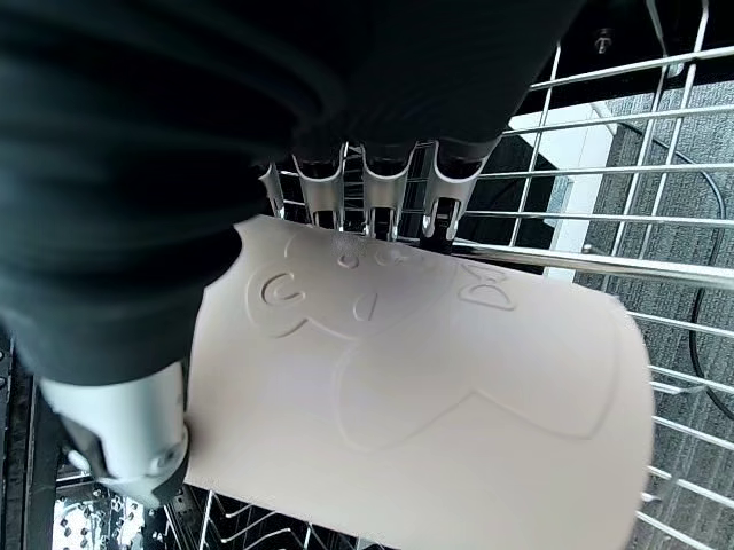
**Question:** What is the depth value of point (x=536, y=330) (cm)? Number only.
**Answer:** 10.9

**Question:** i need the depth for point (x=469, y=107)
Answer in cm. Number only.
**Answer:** 7.3

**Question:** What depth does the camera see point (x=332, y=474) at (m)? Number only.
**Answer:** 0.098

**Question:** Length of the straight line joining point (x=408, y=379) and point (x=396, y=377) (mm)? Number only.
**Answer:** 4

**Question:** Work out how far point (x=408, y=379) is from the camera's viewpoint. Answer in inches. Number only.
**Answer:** 4.0

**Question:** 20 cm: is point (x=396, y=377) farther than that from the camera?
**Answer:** no

